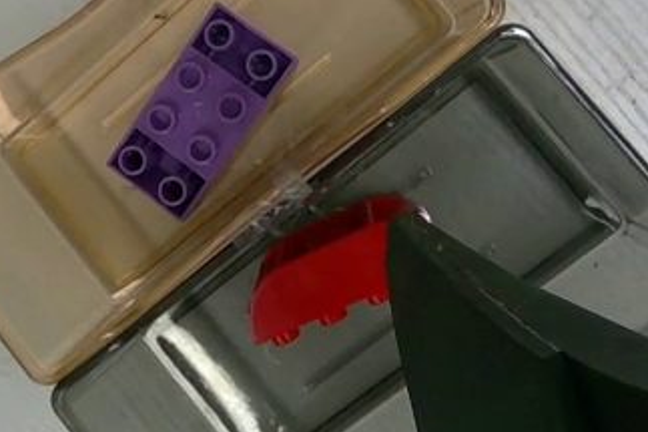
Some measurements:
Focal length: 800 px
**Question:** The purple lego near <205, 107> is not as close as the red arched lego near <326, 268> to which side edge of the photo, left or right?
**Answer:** Right

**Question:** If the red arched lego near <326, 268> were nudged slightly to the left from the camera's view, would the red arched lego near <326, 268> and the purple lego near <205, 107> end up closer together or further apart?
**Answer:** Closer together

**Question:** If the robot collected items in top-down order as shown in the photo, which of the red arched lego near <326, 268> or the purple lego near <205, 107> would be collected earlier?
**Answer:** The purple lego

